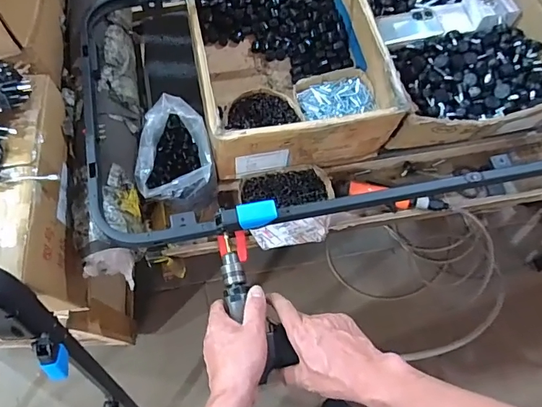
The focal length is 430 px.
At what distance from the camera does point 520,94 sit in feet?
2.997

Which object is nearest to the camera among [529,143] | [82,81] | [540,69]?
[82,81]

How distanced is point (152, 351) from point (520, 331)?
1113 millimetres

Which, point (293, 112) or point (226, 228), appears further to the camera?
point (293, 112)

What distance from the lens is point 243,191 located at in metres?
0.849

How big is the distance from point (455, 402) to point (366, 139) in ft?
1.642

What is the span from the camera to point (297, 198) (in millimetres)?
867

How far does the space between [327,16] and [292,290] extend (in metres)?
0.963

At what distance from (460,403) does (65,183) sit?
0.624 meters

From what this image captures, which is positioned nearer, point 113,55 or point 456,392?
point 456,392

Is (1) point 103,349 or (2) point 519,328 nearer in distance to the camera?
(1) point 103,349

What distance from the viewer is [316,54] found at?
3.239 feet

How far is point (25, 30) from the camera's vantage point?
647 mm

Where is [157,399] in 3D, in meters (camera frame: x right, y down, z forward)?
(-0.348, 0.587, 1.322)

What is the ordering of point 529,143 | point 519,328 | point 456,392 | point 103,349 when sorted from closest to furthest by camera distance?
point 456,392
point 529,143
point 103,349
point 519,328

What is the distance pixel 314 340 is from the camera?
55.6cm

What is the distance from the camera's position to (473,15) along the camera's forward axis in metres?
0.982

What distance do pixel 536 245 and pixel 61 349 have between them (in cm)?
164.2

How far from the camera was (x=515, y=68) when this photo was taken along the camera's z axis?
3.075ft

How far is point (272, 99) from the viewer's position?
890mm

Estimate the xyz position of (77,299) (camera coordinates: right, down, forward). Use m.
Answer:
(-0.348, 0.173, 0.756)

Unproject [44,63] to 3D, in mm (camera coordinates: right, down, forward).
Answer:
(-405, -250, 716)

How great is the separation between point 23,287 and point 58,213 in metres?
0.175
